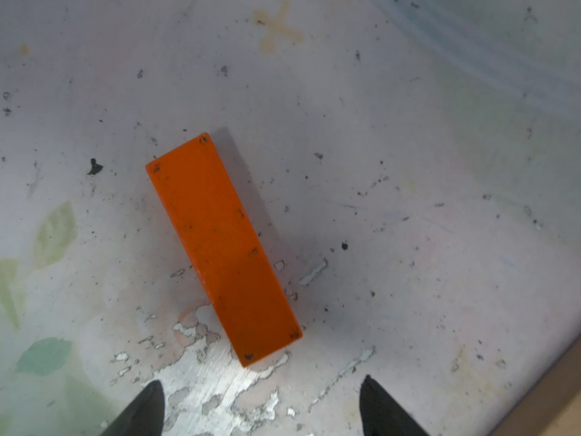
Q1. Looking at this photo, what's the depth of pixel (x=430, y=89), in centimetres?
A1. 13 cm

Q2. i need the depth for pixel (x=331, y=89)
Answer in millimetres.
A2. 123 mm

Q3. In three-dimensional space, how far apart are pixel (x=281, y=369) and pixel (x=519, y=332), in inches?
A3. 5 in

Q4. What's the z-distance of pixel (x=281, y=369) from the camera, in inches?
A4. 5 in

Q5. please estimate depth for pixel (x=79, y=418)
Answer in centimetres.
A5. 10 cm

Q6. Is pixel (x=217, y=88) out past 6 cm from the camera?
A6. Yes

